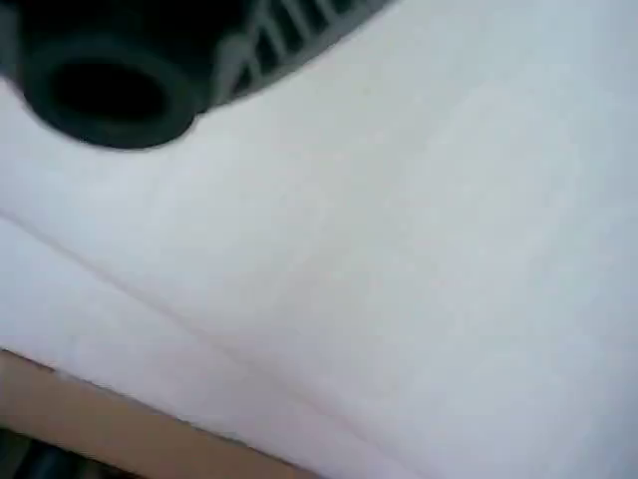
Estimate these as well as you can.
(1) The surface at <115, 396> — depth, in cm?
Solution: Approx. 31.4cm
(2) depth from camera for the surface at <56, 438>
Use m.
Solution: Approx. 0.305m
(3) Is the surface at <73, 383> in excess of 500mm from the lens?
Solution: No
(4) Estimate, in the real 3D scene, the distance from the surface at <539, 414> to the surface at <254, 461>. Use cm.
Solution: Approx. 20.5cm
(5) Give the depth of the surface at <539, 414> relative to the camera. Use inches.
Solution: Approx. 12.8in
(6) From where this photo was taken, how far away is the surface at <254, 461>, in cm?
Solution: Approx. 30.7cm
